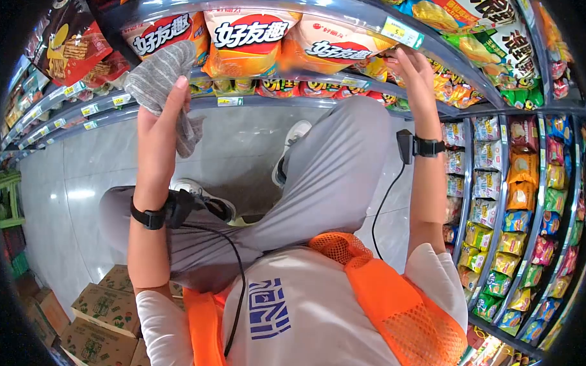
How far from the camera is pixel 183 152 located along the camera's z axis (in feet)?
0.86

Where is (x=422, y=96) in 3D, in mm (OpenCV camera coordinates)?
(236, -158, 279)

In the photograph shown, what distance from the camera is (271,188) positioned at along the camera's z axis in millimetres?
802

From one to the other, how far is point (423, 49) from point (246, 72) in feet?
1.14

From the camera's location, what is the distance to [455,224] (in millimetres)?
914

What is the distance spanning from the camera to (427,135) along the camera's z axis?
1.050 feet

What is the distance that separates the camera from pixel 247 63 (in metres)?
0.29

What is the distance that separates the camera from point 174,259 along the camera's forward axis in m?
0.33

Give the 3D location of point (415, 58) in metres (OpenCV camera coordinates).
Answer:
(0.244, -0.249, 0.279)

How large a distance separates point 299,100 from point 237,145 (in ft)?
1.01

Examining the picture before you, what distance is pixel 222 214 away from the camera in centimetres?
65.4

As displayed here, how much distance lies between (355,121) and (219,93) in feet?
1.64

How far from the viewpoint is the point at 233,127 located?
2.412 feet

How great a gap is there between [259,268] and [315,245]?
0.510ft

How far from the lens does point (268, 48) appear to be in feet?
0.86

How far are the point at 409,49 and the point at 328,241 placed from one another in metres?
0.45

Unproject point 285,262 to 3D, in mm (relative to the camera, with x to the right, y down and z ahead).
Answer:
(-14, 147, 345)
